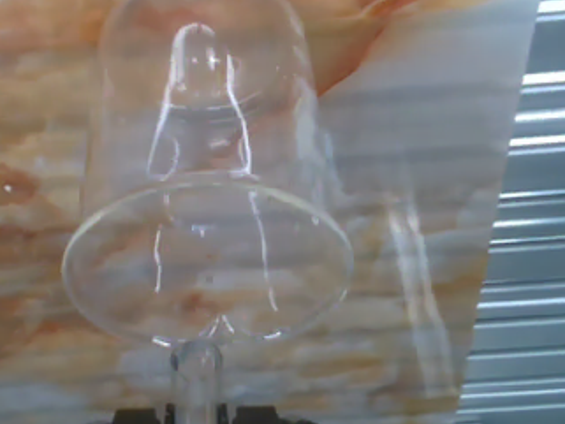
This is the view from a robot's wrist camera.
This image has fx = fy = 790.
depth to the spot at (180, 23) (metres)	0.319
depth to the spot at (335, 166) (metres)	0.397
depth to the spot at (412, 263) (metres)	0.465
depth to the spot at (23, 307) (metres)	0.469
depth to the spot at (354, 391) (metres)	0.581
depth to the spot at (486, 365) (metres)	0.564
depth reading for the spot at (81, 322) (metres)	0.487
